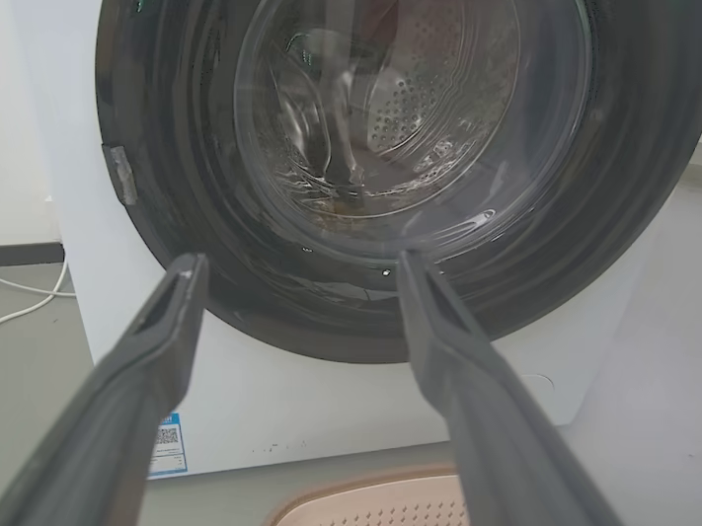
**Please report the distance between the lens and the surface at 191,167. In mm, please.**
366 mm or so.

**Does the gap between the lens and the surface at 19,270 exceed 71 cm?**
Yes.

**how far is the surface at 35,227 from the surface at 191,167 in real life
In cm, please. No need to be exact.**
About 83 cm, straight-line.

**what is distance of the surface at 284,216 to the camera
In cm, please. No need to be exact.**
The depth is 44 cm.

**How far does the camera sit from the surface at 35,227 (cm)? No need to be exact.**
Around 99 cm.

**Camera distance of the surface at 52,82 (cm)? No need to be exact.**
That's 33 cm.

